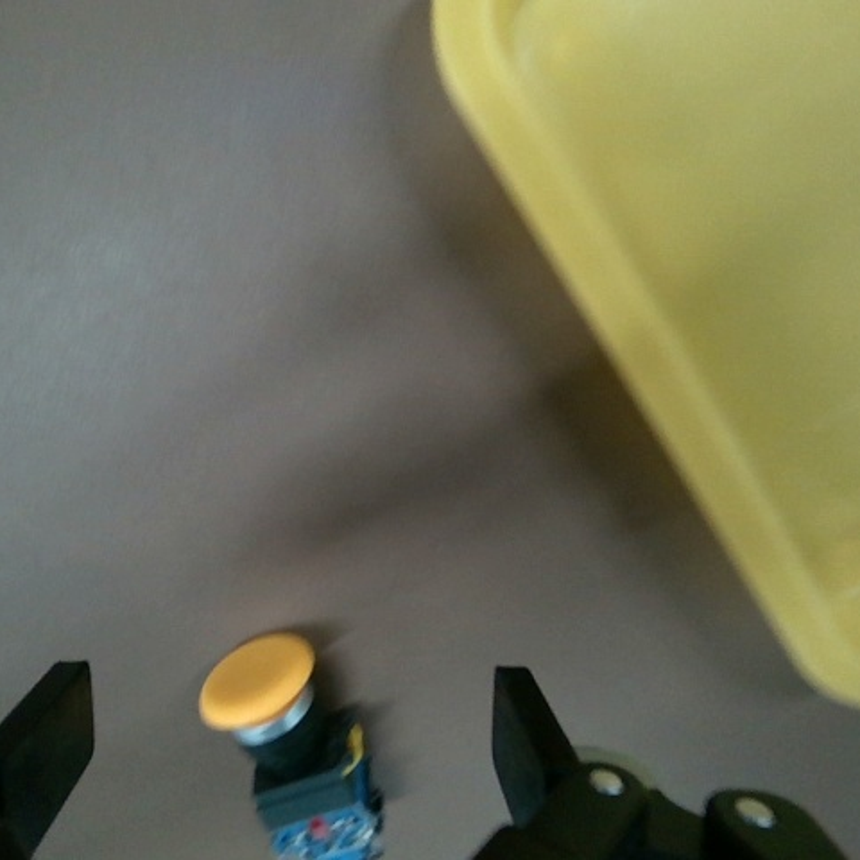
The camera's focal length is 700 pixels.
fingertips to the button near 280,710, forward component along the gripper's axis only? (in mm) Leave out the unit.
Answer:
50
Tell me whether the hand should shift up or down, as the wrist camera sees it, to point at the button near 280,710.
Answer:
down
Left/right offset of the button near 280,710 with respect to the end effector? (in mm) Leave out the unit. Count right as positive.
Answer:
-10
